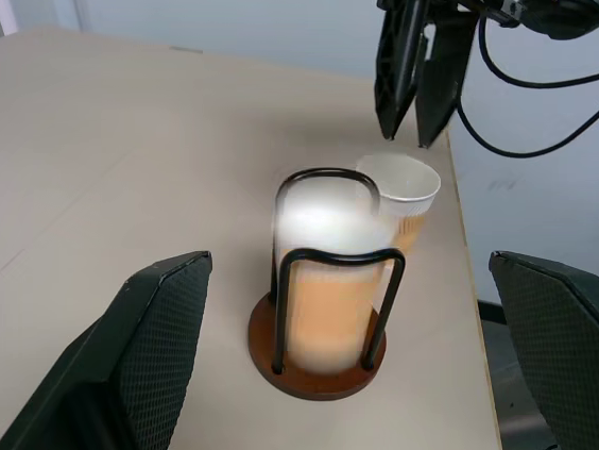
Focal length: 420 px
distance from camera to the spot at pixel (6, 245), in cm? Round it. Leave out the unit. 36
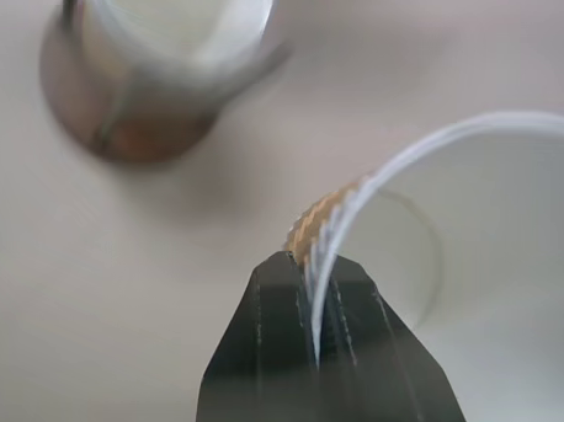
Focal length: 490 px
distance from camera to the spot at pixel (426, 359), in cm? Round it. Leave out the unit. 7
